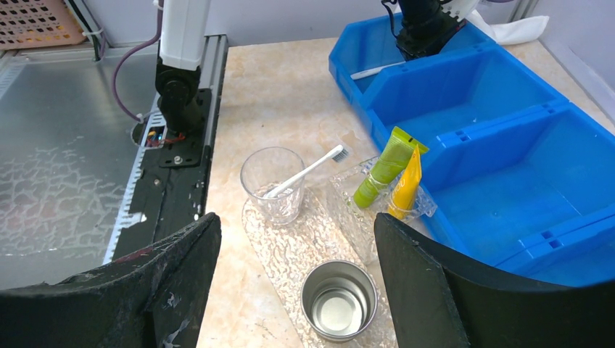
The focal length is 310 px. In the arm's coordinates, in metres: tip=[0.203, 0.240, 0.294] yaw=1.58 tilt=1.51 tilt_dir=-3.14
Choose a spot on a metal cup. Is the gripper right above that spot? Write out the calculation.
Metal cup: pixel (338, 289)
Going straight down, the gripper lands at: (306, 317)
Offset right in the picture: about 0.036 m
Offset up in the picture: about 0.038 m
Picture right, in the arm's axes = (cos(yaw), sin(yaw)) = (cos(1.58), sin(1.58)) = (-0.009, 1.000)
Picture up, in the arm's axes = (-sin(yaw), cos(yaw)) = (-1.000, -0.009)
Move = offset right * picture right + offset up * picture up = 0.036 * (-0.009, 1.000) + 0.038 * (-1.000, -0.009) = (-0.038, 0.036) m
Goal = tip + move = (0.203, 0.240) + (-0.038, 0.036) = (0.165, 0.276) m
Length of the move = sqrt((-0.038)^2 + 0.036^2) = 0.052 m
Lined up (within 0.02 m)? 0.052 >= 0.02, so no
